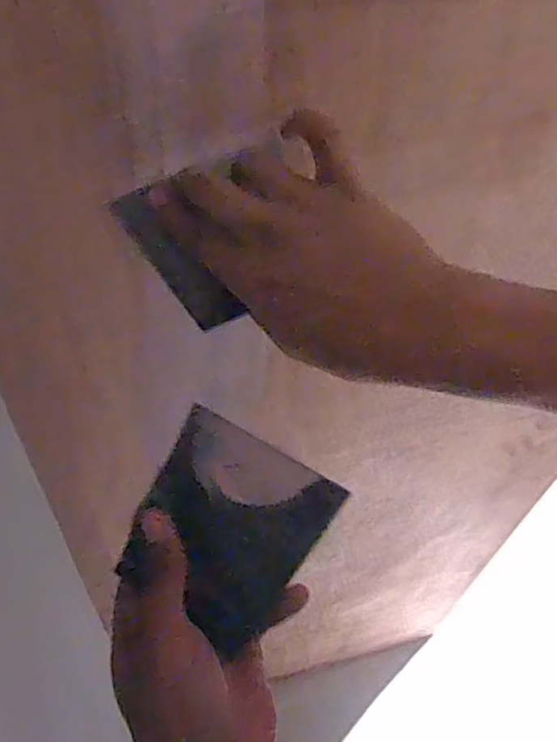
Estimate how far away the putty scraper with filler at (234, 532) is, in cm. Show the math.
Endpoints: (320, 473), (215, 651)
Actual size ≈ 10.6 cm
Size in the image = √((320 - 215)² + (651 - 473)²) = 207 px
Focal length ≈ 590 px
Distance from the camera = focal length · actual size / size in the image = 590 · 10.6 / 207 = 30.2 cm
